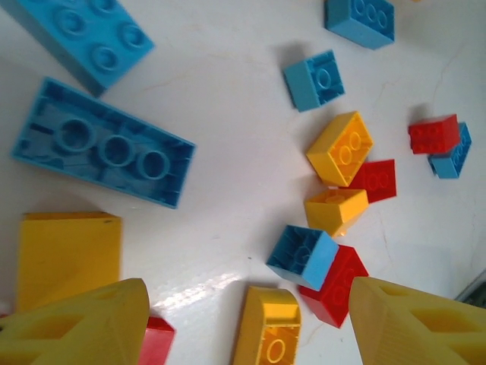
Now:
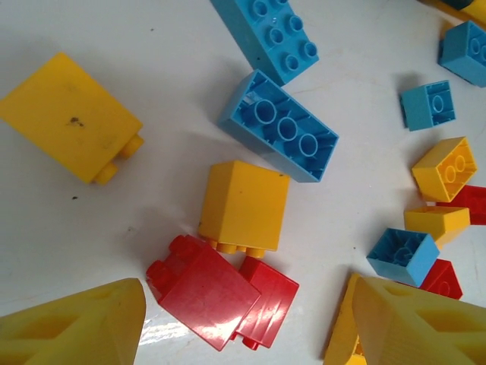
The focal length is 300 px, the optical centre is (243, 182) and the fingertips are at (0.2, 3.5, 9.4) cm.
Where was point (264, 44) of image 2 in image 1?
[57, 35]
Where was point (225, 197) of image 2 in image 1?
[16, 275]
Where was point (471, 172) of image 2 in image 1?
[367, 147]
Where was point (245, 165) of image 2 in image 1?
[44, 223]
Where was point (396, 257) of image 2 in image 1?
[296, 258]
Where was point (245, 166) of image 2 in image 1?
[44, 224]
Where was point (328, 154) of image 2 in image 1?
[184, 170]
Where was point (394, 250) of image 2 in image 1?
[295, 249]
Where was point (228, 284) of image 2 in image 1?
out of view
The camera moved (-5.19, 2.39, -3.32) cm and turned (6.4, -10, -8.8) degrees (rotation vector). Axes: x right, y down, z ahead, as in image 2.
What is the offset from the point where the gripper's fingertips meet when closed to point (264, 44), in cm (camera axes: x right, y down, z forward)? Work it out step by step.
In image 1: (57, 35)
Lens distortion: small
Corrected for the turn = (57, 35) rotated by (-6.4, 10, 8.8) degrees = (148, 65)
Shift in x = 148 − 264 = -116 px
Pixels from centre = 148 − 243 = -95 px
Depth = (focal length × move right − pixels from centre × move ahead) ÷ shift = (300 × (-5.19) − (-95) × (-3.32)) ÷ (-116) = (-1557 − 315.4) ÷ (-116) = -1872.4 ÷ (-116) = 16.1 cm
Right of the camera = (x − centre x) × depth ÷ focal length = (264 − 243) × 16.1 ÷ 300 = 1.1 cm
Down from the camera = (y − centre y) × depth ÷ focal length = (44 − 182) × 16.1 ÷ 300 = -7.4 cm
From the fingertips = (right, down, depth) − fingertips = (1.1, -7.4, 16.1) − (0.2, 3.5, 9.4) = (0.9, -10.9, 6.7) cm
Would the fingertips close on that exact spot? no
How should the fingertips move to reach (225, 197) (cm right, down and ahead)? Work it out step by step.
In image 1: (16, 275)
Lens distortion: small
Corrected for the turn = (16, 275) rotated by (-6.4, 10, 8.8) degrees = (71, 271)
Shift in x = 71 − 225 = -154 px
Pixels from centre = 71 − 243 = -172 px
Depth = (focal length × move right − pixels from centre × move ahead) ÷ shift = (300 × (-5.19) − (-172) × (-3.32)) ÷ (-154) = (-1557 − 571.04) ÷ (-154) = -2128.04 ÷ (-154) = 13.8 cm
Right of the camera = (x − centre x) × depth ÷ focal length = (225 − 243) × 13.8 ÷ 300 = -0.8 cm
Down from the camera = (y − centre y) × depth ÷ focal length = (197 − 182) × 13.8 ÷ 300 = 0.7 cm
From the fingertips = (right, down, depth) − fingertips = (-0.8, 0.7, 13.8) − (0.2, 3.5, 9.4) = (-1.0, -2.8, 4.4) cm
Would the fingertips close on that exact spot? no
